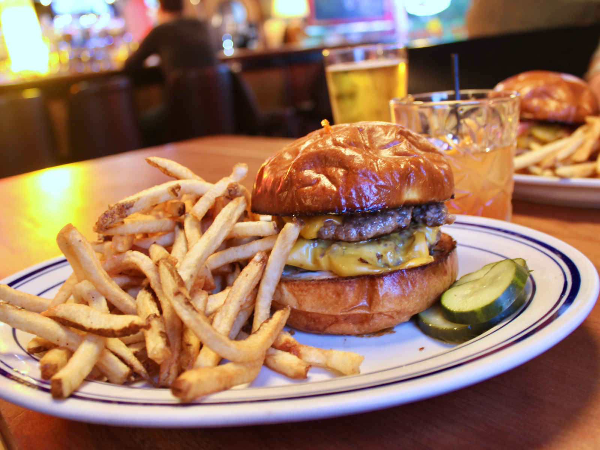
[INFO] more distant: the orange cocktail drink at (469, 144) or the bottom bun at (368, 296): the orange cocktail drink
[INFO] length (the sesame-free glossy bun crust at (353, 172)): 105 millimeters
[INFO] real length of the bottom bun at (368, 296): 101 millimeters
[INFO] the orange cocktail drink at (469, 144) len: 101 millimeters
